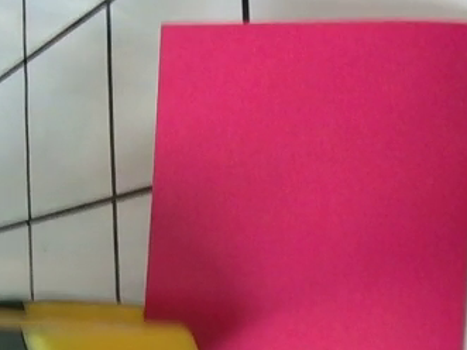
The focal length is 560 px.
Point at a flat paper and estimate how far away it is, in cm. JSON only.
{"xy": [316, 226], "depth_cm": 15.8}
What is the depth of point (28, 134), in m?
0.339
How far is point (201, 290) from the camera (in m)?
0.168
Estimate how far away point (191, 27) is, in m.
0.162
